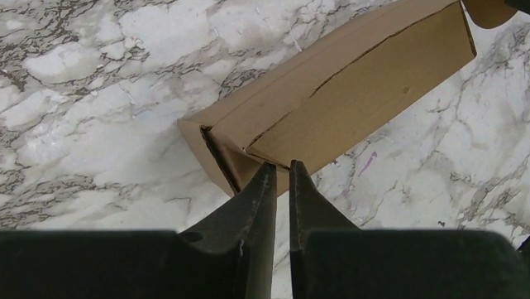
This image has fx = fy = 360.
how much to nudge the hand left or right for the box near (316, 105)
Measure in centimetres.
1.5 to the right

